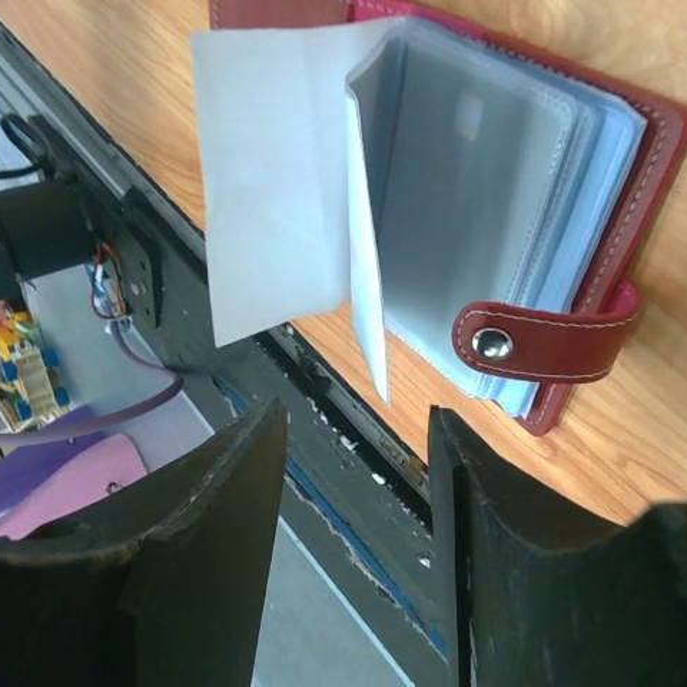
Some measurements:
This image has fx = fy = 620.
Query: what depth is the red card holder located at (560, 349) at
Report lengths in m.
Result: 0.145 metres
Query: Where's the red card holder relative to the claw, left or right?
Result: right
